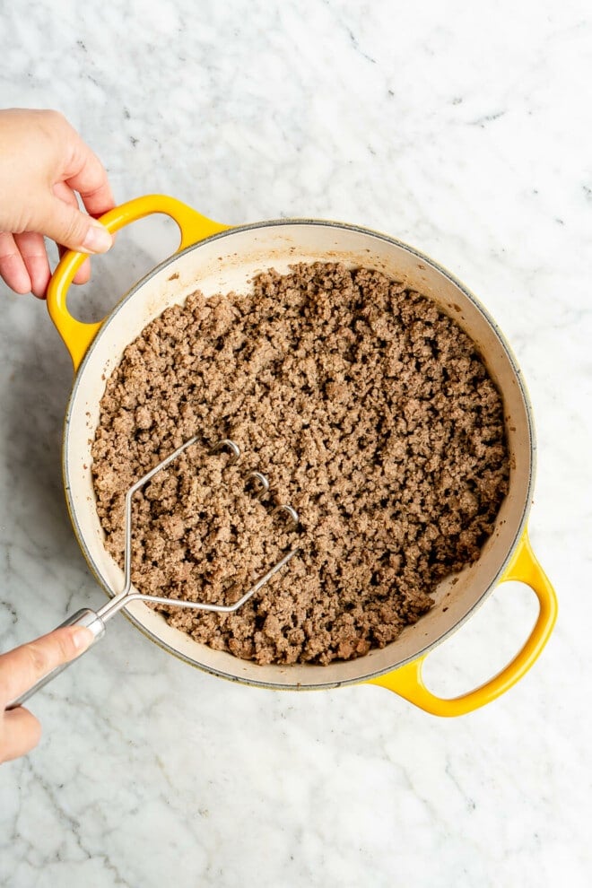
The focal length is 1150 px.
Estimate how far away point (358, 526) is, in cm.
69.1
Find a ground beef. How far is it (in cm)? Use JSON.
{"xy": [322, 453], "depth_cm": 69.4}
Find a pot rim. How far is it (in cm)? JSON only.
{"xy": [335, 663], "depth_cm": 68.0}
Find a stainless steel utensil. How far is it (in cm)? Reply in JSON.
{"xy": [130, 594], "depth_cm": 64.5}
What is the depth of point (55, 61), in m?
0.760
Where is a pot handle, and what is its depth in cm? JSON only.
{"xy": [511, 672], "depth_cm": 63.4}
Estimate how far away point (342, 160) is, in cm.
74.8
